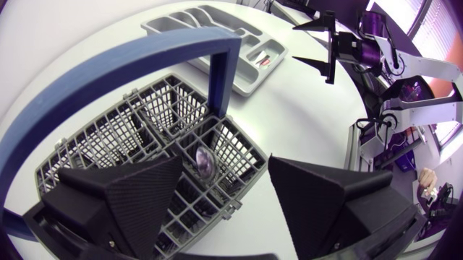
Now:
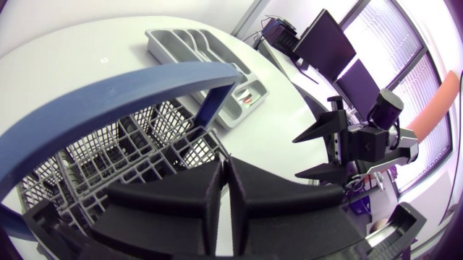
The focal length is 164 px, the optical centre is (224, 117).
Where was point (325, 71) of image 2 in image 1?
[344, 20]
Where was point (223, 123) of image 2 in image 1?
[239, 91]
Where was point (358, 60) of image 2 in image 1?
[374, 3]
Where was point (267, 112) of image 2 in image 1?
[290, 70]
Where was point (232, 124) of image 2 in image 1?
[249, 89]
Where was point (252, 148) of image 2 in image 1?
[277, 111]
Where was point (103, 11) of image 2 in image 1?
[99, 22]
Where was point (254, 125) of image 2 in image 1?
[277, 86]
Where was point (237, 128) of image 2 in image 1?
[257, 93]
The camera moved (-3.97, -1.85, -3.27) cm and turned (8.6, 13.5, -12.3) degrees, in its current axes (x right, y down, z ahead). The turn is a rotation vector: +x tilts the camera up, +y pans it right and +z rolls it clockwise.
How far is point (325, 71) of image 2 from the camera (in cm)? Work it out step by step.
Match in image 1: (344, 20)
Lens distortion: too large to triangulate
Estimated depth ~ 129.4 cm
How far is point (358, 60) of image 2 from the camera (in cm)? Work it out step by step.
Match in image 1: (374, 3)
Lens distortion: too large to triangulate
Estimated depth ~ 114.3 cm
